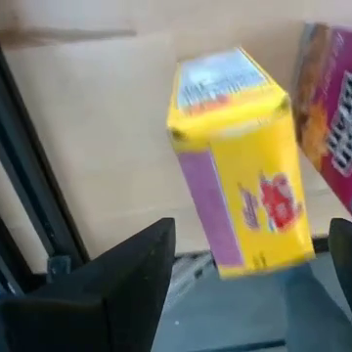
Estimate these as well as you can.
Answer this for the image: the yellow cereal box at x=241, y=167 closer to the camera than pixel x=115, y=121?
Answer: yes
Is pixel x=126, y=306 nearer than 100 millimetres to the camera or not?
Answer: yes
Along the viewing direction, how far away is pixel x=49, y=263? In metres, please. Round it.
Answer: 0.27
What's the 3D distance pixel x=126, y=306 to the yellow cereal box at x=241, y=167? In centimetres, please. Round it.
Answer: 6
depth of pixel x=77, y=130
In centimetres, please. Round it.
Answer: 24
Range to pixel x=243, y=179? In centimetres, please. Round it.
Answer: 11
